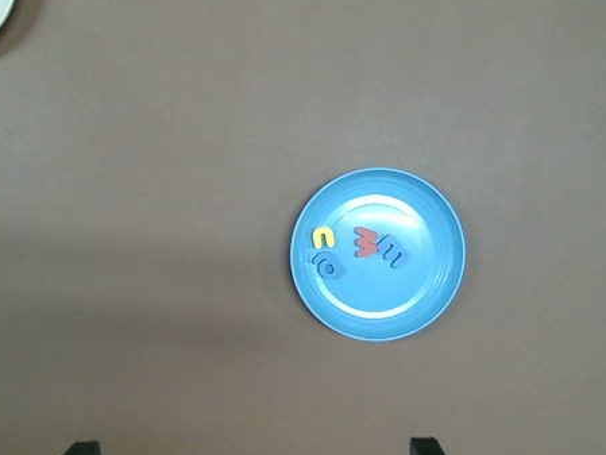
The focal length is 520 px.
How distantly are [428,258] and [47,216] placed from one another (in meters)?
0.453

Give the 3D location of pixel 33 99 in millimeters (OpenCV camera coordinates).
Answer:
(-316, -150, 610)

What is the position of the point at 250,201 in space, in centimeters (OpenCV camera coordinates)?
(-6.2, -2.9, 61.4)

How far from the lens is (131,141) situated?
611mm

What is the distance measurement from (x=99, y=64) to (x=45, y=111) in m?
0.085

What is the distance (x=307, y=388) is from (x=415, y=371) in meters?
0.131

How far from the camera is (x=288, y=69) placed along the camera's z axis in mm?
605

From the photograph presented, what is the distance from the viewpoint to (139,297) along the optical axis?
2.037 feet

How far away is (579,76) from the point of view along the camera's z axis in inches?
23.61

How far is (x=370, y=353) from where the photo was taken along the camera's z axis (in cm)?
62.1

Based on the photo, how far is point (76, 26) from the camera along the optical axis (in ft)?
1.986

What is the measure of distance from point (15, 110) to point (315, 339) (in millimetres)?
446

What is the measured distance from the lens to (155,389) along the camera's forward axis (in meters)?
0.626

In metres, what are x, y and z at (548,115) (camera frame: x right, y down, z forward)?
(0.279, -0.127, 0.603)

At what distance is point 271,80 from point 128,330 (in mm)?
341

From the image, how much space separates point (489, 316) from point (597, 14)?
0.359m

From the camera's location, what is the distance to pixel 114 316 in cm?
62.2

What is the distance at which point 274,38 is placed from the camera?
23.77 inches
